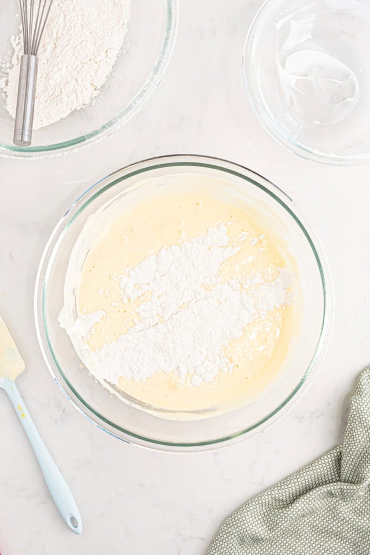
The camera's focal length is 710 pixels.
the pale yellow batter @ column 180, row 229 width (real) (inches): 7.7
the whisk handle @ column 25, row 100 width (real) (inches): 0.5
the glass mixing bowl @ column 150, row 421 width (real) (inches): 10.5
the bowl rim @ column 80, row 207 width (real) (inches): 10.4
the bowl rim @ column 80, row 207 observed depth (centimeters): 63.4
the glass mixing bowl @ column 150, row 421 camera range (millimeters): 649
